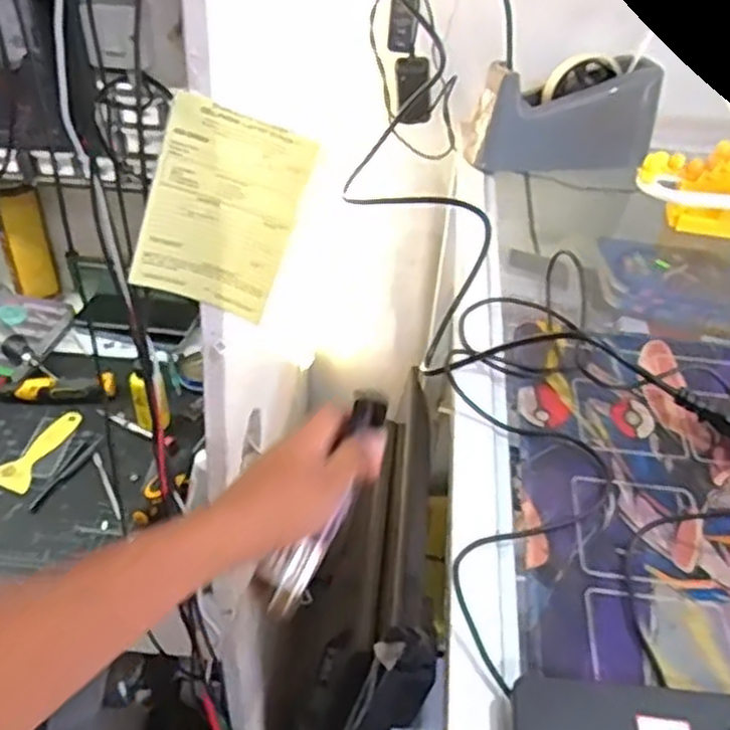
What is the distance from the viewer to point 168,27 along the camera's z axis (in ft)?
1.83

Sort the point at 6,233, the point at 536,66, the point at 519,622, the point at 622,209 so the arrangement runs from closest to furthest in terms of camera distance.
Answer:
the point at 519,622 → the point at 536,66 → the point at 622,209 → the point at 6,233

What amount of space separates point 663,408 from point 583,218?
1.419ft

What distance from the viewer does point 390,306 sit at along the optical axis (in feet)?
3.59

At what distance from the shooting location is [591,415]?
53.7 centimetres

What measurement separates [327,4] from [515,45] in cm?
20.1

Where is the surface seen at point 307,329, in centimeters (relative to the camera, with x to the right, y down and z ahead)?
(-8.5, -5.2, 111.7)

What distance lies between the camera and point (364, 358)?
3.725ft

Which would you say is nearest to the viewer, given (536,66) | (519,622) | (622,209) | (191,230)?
(519,622)

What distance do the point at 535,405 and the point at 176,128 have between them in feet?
1.03

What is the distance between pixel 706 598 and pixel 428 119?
0.63 metres

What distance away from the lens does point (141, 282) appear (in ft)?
1.90

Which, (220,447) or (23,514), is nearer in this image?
(220,447)

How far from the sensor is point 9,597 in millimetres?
375

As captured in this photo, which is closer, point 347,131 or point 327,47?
point 327,47

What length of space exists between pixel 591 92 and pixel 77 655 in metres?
0.70

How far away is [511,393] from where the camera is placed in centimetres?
55.8

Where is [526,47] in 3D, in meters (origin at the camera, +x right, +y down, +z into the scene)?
(0.170, -0.334, 0.804)

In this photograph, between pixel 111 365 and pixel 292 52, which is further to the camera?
pixel 111 365

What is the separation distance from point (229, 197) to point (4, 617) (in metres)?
0.31

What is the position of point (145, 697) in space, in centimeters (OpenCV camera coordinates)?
(-32.2, 48.7, 111.8)

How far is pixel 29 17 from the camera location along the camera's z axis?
53.8cm

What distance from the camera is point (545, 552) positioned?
45.4 centimetres
